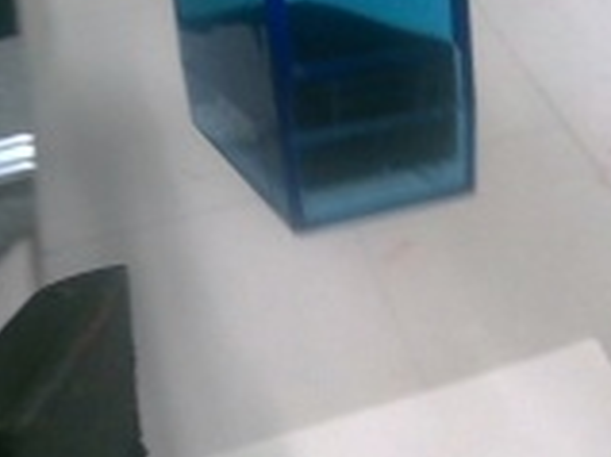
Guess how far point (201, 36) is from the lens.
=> Maybe 10 cm.
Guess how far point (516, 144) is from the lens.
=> Maybe 31 cm.
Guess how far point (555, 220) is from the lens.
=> Maybe 29 cm.
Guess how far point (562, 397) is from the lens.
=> Maybe 24 cm.
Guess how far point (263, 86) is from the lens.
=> Maybe 9 cm.
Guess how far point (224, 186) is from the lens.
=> Maybe 31 cm.
